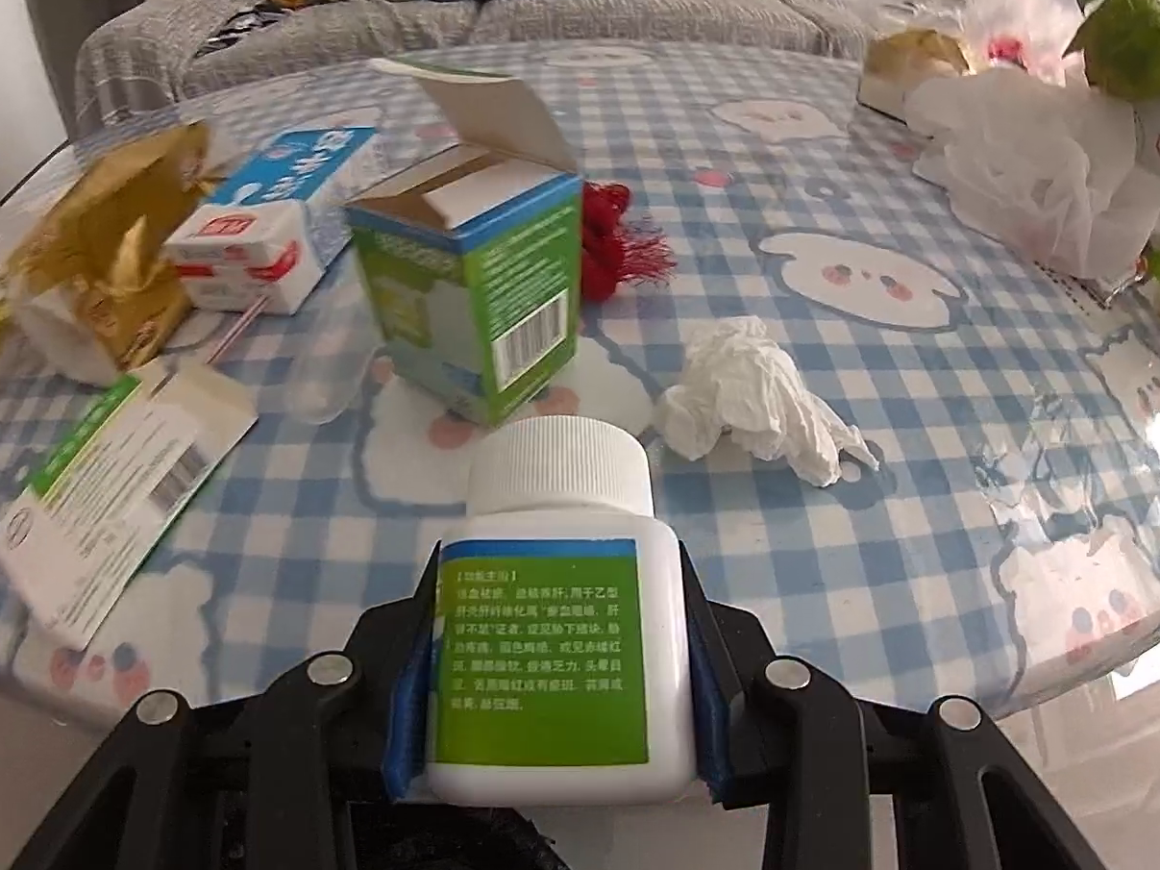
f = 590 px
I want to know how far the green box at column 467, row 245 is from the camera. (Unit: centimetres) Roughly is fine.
14 cm.
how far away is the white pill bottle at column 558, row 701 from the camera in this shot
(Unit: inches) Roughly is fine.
3 in.
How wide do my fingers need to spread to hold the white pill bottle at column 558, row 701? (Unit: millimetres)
37 mm.
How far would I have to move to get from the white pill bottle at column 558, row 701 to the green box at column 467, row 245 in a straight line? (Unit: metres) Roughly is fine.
0.11 m.
